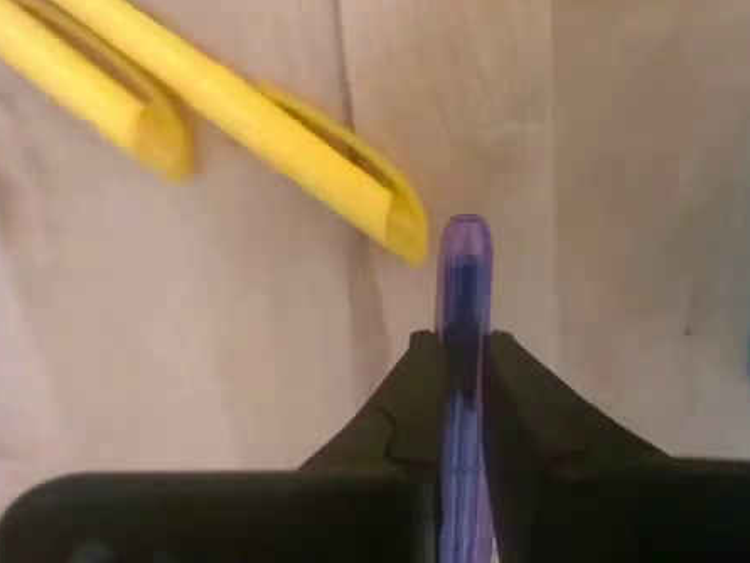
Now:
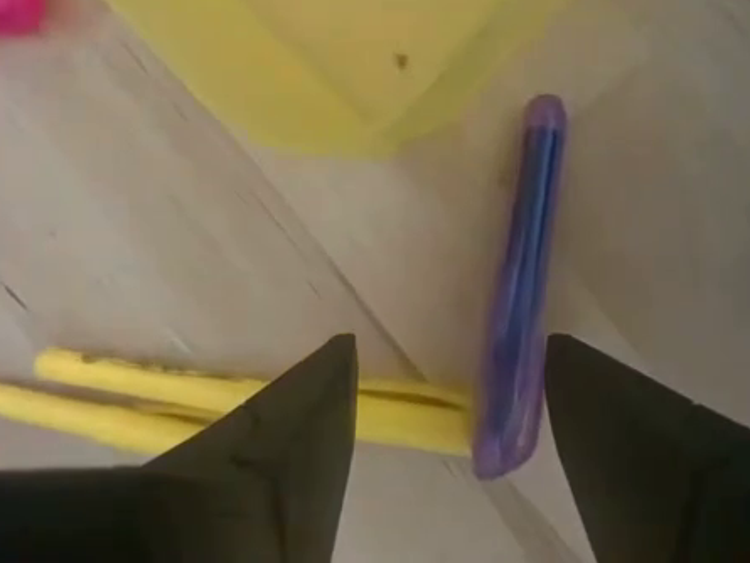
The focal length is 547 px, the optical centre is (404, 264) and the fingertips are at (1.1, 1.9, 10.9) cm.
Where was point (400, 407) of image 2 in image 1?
[308, 136]
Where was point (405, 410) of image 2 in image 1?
[311, 141]
